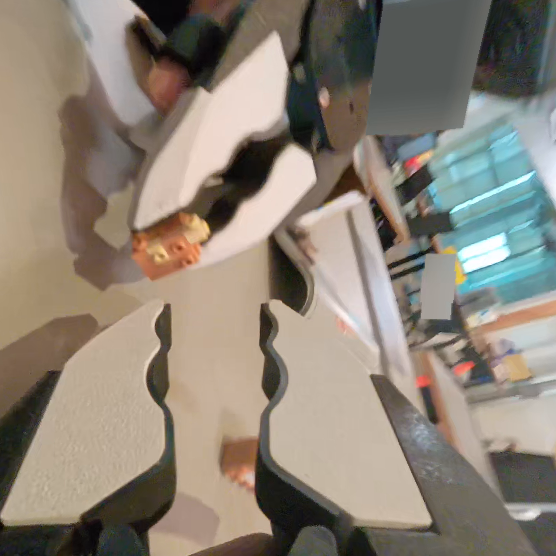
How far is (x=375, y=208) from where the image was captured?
2844 mm

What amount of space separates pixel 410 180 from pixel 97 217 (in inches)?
201.91

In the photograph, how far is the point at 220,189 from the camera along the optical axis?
0.679 feet

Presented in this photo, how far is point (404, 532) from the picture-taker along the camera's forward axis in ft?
0.199

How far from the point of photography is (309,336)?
0.361ft

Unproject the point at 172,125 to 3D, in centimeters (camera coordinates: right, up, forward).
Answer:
(-4.1, 5.6, 14.7)

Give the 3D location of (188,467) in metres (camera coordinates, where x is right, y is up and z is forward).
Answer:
(-0.044, -0.092, 0.170)

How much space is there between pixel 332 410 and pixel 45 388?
0.213 feet

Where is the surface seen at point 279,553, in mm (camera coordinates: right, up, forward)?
(0, -83, 106)

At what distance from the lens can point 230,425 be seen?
0.210 meters

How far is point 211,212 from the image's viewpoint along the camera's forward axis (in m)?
0.177

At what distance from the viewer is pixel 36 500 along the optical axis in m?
0.054

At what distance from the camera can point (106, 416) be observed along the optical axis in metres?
0.072

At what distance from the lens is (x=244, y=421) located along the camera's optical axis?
0.224 metres
